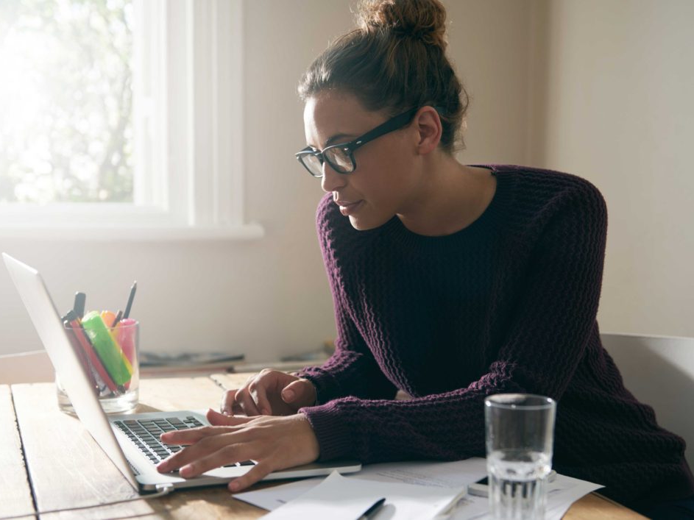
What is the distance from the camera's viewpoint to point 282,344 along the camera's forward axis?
2656mm

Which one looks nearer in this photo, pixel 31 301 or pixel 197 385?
pixel 31 301

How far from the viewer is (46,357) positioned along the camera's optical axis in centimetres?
170

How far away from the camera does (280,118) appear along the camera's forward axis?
2.60 metres

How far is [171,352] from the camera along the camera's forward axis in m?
2.47

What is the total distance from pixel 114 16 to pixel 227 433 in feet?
6.49

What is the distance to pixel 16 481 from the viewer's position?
927 millimetres

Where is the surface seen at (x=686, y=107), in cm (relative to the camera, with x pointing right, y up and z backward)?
(85, 38, -207)

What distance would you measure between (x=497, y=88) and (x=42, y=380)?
1792 millimetres

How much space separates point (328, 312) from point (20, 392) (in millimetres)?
1358

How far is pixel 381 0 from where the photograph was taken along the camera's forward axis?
130cm

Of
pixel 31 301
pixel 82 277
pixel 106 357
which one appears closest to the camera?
pixel 31 301

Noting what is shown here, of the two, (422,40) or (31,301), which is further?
(422,40)

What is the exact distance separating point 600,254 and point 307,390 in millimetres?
476

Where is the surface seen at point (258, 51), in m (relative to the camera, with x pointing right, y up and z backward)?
(-0.27, 0.64, -2.56)

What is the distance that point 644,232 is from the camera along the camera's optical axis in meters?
2.24

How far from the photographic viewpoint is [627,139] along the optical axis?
229cm

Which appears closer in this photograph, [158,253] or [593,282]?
[593,282]

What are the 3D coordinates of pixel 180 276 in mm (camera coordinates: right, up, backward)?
(-508, -49, -2534)

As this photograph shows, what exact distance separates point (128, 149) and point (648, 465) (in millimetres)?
1920

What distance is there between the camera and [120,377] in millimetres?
1246

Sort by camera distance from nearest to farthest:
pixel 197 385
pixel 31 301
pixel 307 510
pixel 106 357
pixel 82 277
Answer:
pixel 307 510, pixel 31 301, pixel 106 357, pixel 197 385, pixel 82 277

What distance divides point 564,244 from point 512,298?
0.37 ft
